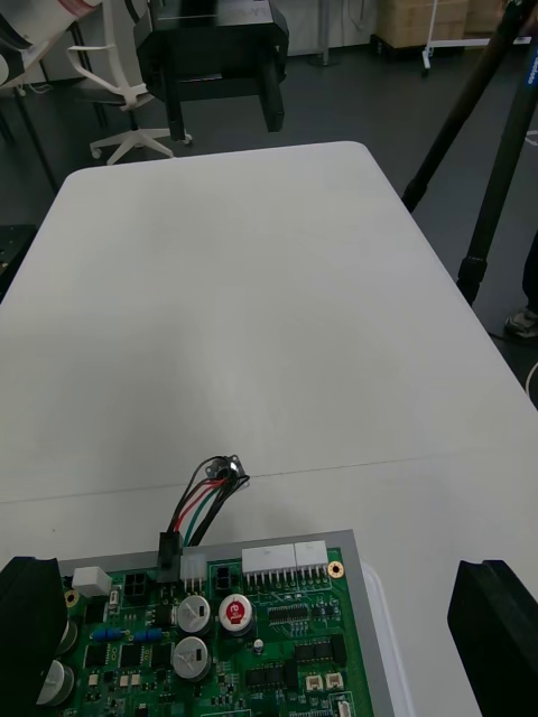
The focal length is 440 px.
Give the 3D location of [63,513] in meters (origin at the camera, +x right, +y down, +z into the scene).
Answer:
(-0.200, 0.155, 0.439)

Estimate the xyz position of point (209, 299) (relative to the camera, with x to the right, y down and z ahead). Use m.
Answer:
(-0.083, -0.093, 0.680)

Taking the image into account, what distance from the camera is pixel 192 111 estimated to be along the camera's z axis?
362.3 cm

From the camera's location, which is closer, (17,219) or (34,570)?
(34,570)

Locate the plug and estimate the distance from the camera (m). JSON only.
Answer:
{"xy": [169, 551], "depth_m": 0.263}

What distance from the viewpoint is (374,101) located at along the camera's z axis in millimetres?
3450

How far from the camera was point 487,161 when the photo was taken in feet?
8.95

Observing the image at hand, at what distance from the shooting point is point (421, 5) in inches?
143.37

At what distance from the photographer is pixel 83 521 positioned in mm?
432

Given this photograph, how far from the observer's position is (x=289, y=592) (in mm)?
255

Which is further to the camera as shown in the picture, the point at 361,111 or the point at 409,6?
the point at 409,6

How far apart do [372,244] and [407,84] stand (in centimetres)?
376.3

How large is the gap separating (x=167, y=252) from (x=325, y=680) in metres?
0.69

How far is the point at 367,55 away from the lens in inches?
168.82

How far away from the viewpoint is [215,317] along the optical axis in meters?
0.65

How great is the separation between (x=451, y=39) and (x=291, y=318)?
451.7 centimetres

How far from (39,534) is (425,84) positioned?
4.37 m

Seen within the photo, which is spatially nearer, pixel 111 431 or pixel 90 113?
pixel 111 431
